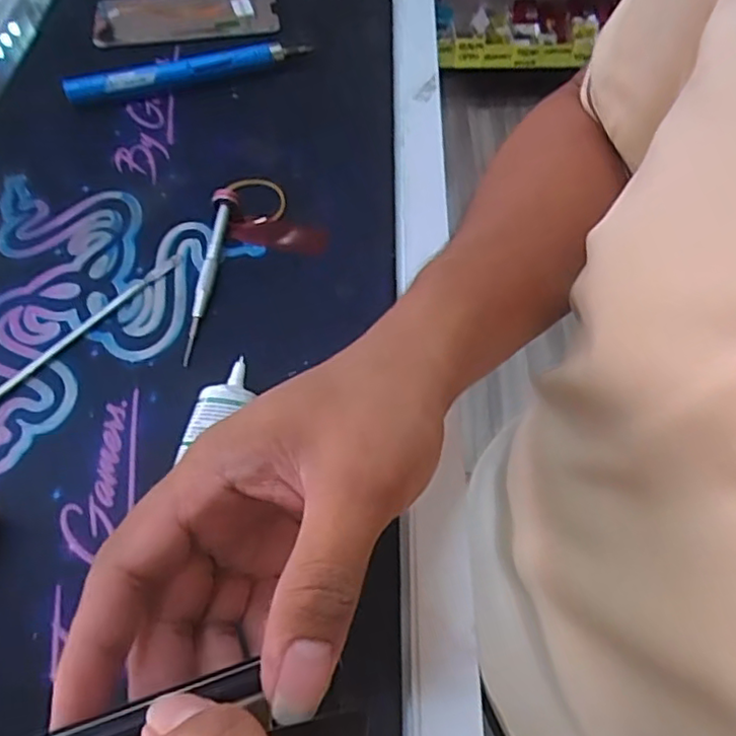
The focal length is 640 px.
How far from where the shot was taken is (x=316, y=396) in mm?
213

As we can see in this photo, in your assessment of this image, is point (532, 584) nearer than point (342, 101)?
Yes

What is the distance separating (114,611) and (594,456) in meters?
0.178

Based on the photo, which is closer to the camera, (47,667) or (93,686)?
(93,686)

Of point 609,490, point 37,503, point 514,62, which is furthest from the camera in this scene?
point 514,62

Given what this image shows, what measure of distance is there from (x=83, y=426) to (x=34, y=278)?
0.113m

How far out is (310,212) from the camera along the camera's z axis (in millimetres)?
424

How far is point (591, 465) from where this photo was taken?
0.833ft

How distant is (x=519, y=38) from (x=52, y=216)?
6.826 feet

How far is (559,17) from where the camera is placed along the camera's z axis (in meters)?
2.142

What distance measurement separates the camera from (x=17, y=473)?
31.5cm

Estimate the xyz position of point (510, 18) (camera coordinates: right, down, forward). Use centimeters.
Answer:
(46.0, -112.6, 207.3)

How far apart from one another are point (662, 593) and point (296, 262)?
0.274m

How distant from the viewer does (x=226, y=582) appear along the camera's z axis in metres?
0.228

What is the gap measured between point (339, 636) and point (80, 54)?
1.696ft

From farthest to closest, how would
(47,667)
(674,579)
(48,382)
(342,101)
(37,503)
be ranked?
(342,101) → (48,382) → (37,503) → (47,667) → (674,579)

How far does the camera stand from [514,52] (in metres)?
2.107

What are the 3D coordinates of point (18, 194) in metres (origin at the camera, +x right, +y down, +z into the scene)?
(-0.227, -0.113, 0.420)

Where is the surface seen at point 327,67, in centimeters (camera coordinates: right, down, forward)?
(-3.1, -23.2, 49.7)

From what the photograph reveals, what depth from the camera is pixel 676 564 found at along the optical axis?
20.4 cm

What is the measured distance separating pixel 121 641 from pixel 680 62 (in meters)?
0.299

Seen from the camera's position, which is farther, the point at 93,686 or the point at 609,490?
the point at 609,490

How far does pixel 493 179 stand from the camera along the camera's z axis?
1.109ft
